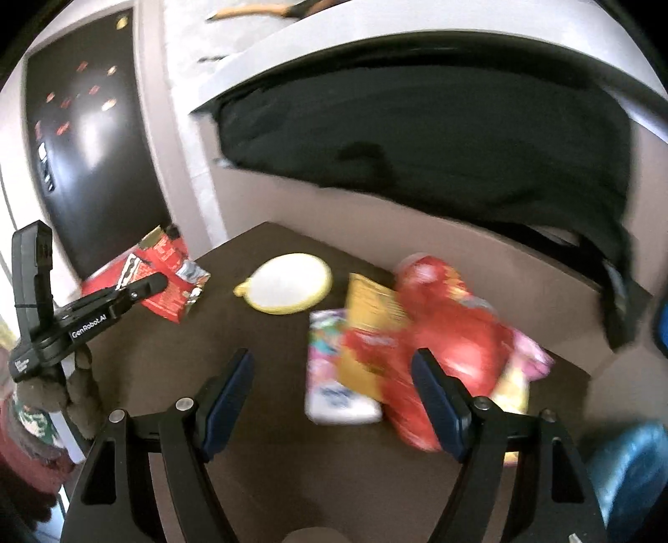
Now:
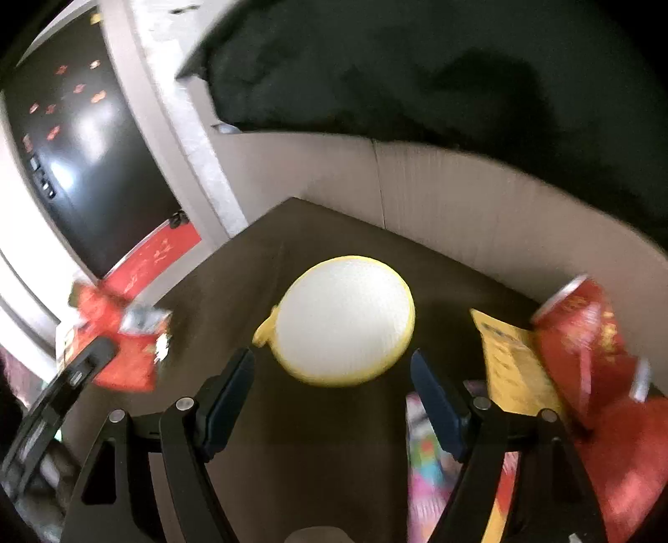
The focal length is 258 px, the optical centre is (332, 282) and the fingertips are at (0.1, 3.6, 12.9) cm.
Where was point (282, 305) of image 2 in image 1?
[253, 277]
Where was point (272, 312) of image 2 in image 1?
[247, 280]
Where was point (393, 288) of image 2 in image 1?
[320, 269]
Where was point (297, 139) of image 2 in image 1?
[273, 180]
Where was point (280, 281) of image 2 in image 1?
[252, 269]
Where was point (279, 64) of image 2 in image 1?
[270, 130]
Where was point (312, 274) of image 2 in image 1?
[272, 262]
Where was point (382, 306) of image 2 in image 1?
[313, 276]
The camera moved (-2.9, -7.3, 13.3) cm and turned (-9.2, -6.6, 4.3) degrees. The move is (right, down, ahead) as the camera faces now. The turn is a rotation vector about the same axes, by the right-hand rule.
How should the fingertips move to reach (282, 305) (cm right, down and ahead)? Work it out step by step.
Match in image 1: (253, 277)
Lens distortion: small
Without the rotation = (253, 277) rotated by (9.2, 6.6, -4.3) degrees = (282, 241)
Parallax in y = 241 − 305 = -64 px
Pixels from centre = 241 − 282 = -41 px
Depth = (focal length × move down − pixels from centre × move ahead) ÷ parallax = (258 × (-7.3) − (-41) × 13.3) ÷ (-64) = (-1883.4 − (-545.3)) ÷ (-64) = -1338.1 ÷ (-64) = 20.9 cm
Right of the camera = (x − centre x) × depth ÷ focal length = (282 − 332) × 20.9 ÷ 258 = -4.1 cm
Down from the camera = (y − centre y) × depth ÷ focal length = (305 − 282) × 20.9 ÷ 258 = 1.9 cm
Offset = (right, down, depth) − fingertips = (-4.1, 1.9, 20.9) − (0.1, 3.6, 12.9) = (-4.2, -1.7, 8.0) cm
Would closing now pinch that exact spot? no
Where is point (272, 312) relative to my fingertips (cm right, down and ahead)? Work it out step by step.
Match in image 1: (247, 280)
Lens distortion: small
Without the rotation = (247, 280) rotated by (9.2, 6.6, -4.3) degrees = (277, 244)
Parallax in y = 244 − 312 = -68 px
Pixels from centre = 244 − 282 = -38 px
Depth = (focal length × move down − pixels from centre × move ahead) ÷ parallax = (258 × (-7.3) − (-38) × 13.3) ÷ (-68) = (-1883.4 − (-505.4)) ÷ (-68) = -1378 ÷ (-68) = 20.3 cm
Right of the camera = (x − centre x) × depth ÷ focal length = (272 − 332) × 20.3 ÷ 258 = -4.7 cm
Down from the camera = (y − centre y) × depth ÷ focal length = (312 − 282) × 20.3 ÷ 258 = 2.4 cm
Offset = (right, down, depth) − fingertips = (-4.7, 2.4, 20.3) − (0.1, 3.6, 12.9) = (-4.8, -1.2, 7.4) cm
Would closing now pinch that exact spot? no
